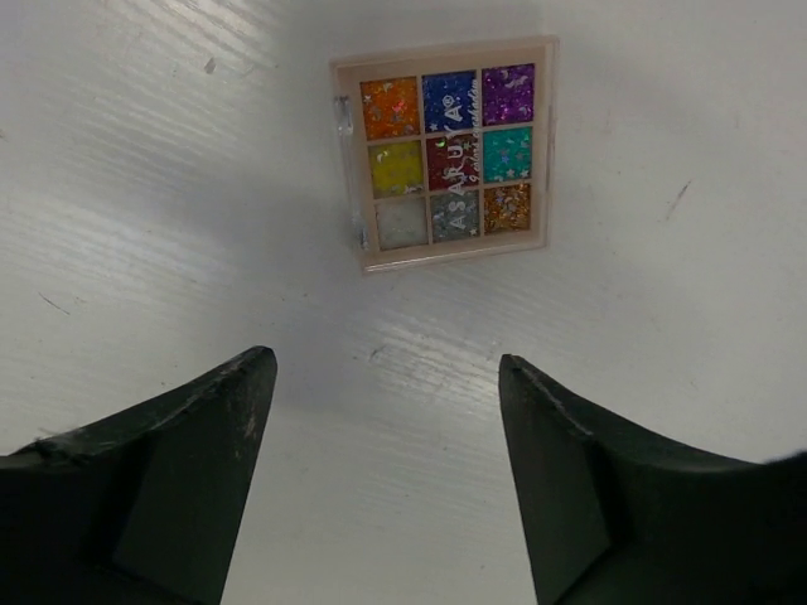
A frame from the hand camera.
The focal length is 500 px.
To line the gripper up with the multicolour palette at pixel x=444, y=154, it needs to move 19 millimeters to the right.
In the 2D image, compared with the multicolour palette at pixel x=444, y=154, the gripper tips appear lower.
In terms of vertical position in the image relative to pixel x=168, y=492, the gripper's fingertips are further up.
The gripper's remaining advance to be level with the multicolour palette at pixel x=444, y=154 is 63 millimeters.
